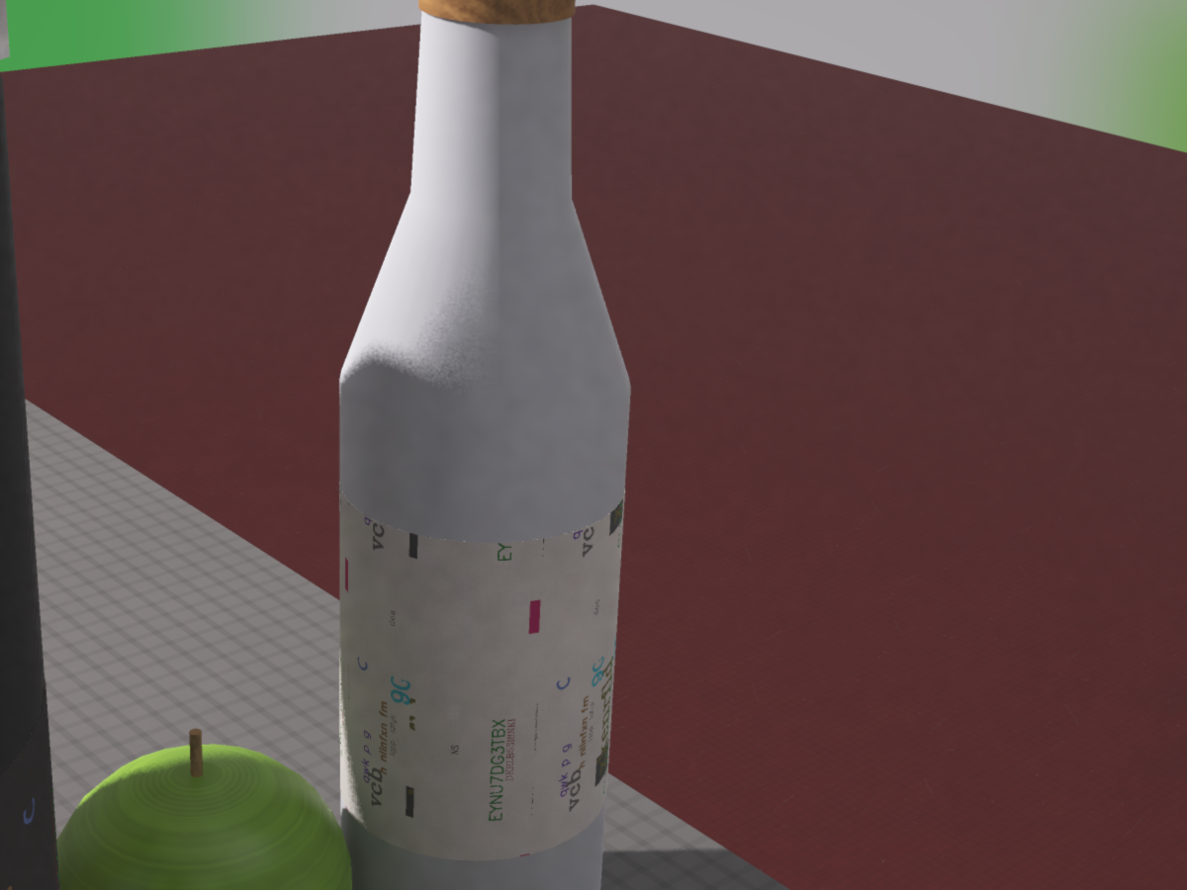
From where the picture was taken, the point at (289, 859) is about 40 cm away.
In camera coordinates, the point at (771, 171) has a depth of 457 cm.
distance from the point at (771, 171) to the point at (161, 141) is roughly 143 cm
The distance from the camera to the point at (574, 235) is 38 cm.
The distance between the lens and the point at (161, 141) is 455 cm.
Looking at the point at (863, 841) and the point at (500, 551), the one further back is the point at (863, 841).
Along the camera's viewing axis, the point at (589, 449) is 39 cm out.
